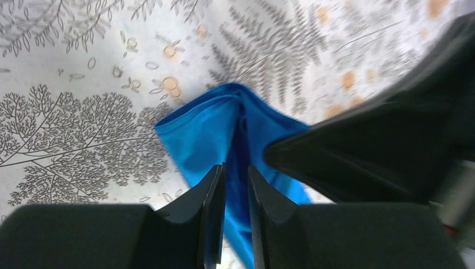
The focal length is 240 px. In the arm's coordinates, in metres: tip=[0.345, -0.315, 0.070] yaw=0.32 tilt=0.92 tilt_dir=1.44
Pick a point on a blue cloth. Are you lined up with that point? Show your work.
Blue cloth: at (220, 131)
Spot straight below the gripper: (211, 159)
Error right in the picture: about 0.006 m
Error up in the picture: about 0.020 m
Picture right, in the arm's axes = (cos(yaw), sin(yaw)) = (cos(0.32), sin(0.32)) = (0.949, 0.315)
Picture up, in the arm's axes = (-sin(yaw), cos(yaw)) = (-0.315, 0.949)
Move = error right * picture right + error up * picture up = 0.006 * (0.949, 0.315) + 0.020 * (-0.315, 0.949) = (-0.001, 0.021) m
Target = tip + move = (0.345, -0.315) + (-0.001, 0.021) = (0.344, -0.294) m
Distance to move = sqrt((-0.001)^2 + 0.021^2) = 0.021 m
Lined up (within 0.02 m)? 0.021 >= 0.02, so no
